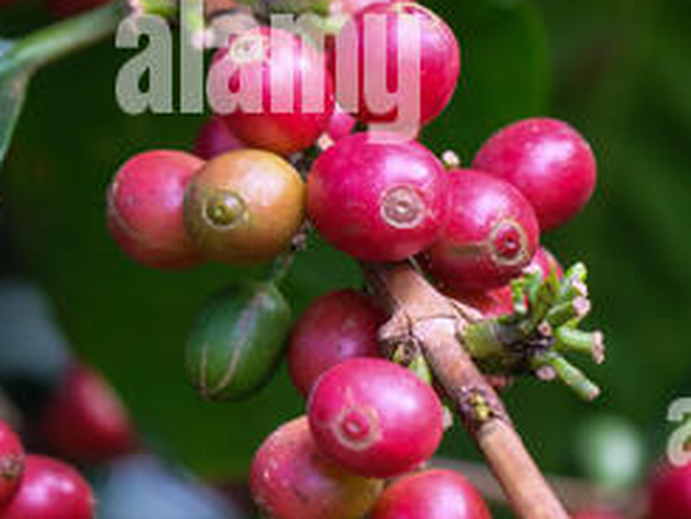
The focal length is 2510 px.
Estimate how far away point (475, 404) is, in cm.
25.8
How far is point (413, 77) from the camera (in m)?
0.282
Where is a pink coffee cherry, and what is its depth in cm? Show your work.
Position in the image: (376, 418)
Edges: (311, 393), (438, 441)
Size in pixels = sqrt((438 - 311)^2 + (441 - 393)^2) = 136 px
Real size ≈ 1.4 cm
Distance = focal length * real size / size in pixels = 2510 * 1.4 / 136 = 25.8 cm
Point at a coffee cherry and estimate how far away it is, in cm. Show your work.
Position in the image: (379, 198)
Edges: (308, 184), (447, 210)
Size in pixels = sqrt((447 - 308)^2 + (210 - 184)^2) = 141 px
Real size ≈ 1.5 cm
Distance = focal length * real size / size in pixels = 2510 * 1.5 / 141 = 26.7 cm
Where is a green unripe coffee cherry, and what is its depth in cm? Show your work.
Position in the image: (238, 339)
Edges: (204, 396), (272, 286)
Size in pixels = sqrt((272 - 204)^2 + (396 - 286)^2) = 129 px
Real size ≈ 1.5 cm
Distance = focal length * real size / size in pixels = 2510 * 1.5 / 129 = 29.2 cm
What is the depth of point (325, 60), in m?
0.294
